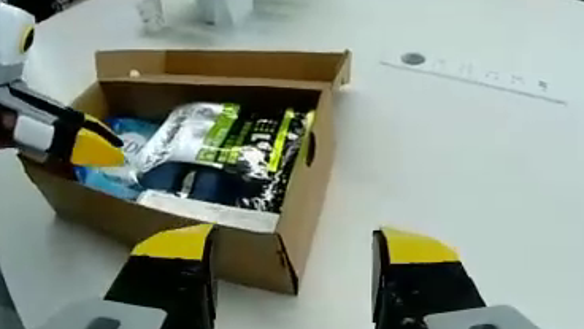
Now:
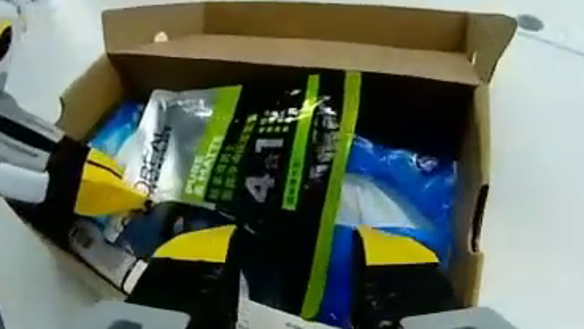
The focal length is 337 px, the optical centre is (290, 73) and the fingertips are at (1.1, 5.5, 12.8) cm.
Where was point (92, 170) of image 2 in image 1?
[86, 131]
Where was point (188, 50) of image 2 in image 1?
[154, 79]
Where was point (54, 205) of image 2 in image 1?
[55, 157]
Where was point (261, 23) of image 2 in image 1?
[206, 65]
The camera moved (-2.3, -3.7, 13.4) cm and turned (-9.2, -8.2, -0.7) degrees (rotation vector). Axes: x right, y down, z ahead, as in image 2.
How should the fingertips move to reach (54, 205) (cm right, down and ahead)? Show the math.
Match in image 1: (55, 157)
Lens distortion: too large to triangulate
Estimated depth ≈ 14.2 cm
Right of the camera ≈ -13.0 cm
Down from the camera ≈ 7.3 cm
Offset = (right, down, depth) - fingertips = (-13.0, 7.3, 14.2) - (1.1, 5.5, 12.8) = (-14.1, 1.8, 1.4) cm
If I closed now, would that point be between the fingertips? no
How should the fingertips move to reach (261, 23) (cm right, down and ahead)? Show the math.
Match in image 1: (206, 65)
Lens distortion: too large to triangulate
Estimated depth ≈ 36.9 cm
Right of the camera = (x - centre x) * depth / focal length = (261 - 290) * 36.9 / 337 = -3.2 cm
Down from the camera = (y - centre y) * depth / focal length = (23 - 73) * 36.9 / 337 = -5.5 cm
Offset = (right, down, depth) - fingertips = (-3.2, -5.5, 36.9) - (1.1, 5.5, 12.8) = (-4.3, -11.0, 24.1) cm
If I closed now, would that point be between the fingertips? no
